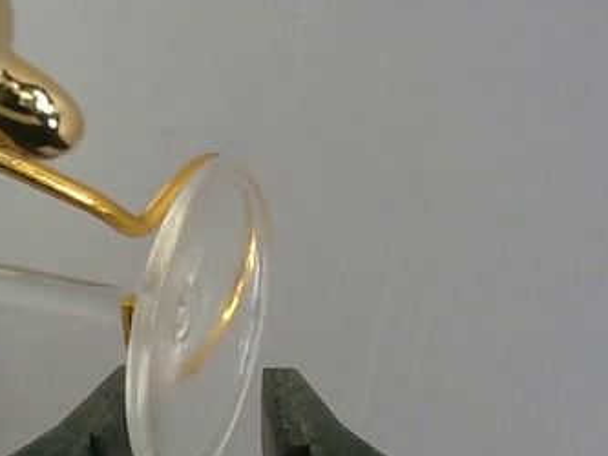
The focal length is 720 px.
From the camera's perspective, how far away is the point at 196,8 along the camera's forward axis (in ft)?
1.156

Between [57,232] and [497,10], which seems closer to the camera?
[497,10]

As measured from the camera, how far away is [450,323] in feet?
1.121

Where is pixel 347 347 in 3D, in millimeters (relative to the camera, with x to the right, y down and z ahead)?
(22, 61, 367)

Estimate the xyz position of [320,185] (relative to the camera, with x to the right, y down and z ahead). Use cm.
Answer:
(0.7, -2.0, 35.0)

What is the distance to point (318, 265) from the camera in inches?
14.22

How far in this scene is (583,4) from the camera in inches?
11.38

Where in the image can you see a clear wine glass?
(194, 327)

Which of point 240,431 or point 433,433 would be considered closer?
point 433,433

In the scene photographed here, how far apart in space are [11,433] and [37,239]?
16.0 cm

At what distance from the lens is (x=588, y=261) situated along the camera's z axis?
311 mm

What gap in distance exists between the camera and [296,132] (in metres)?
0.348

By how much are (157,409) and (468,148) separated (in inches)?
8.82

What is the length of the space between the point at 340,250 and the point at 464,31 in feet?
0.370

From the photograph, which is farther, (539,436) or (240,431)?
(240,431)

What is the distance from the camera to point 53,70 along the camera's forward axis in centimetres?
39.5

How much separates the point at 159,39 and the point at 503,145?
17.4 centimetres

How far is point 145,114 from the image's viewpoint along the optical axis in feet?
1.243
